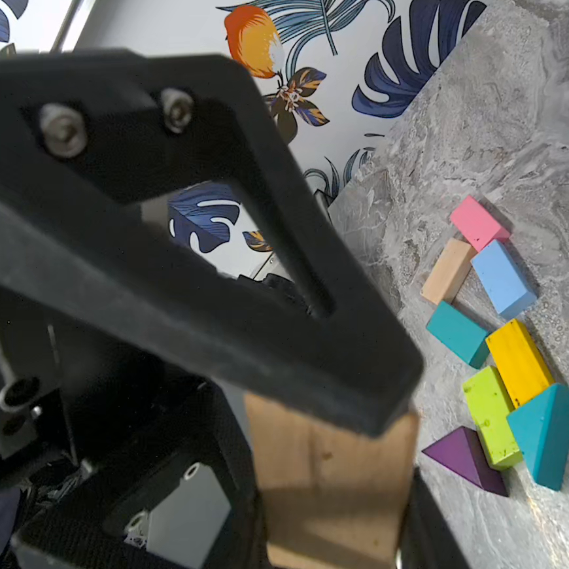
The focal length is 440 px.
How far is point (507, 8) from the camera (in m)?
0.521
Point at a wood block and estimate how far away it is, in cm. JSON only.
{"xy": [320, 517], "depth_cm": 8.2}
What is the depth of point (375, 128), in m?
0.663
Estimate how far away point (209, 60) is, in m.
0.078
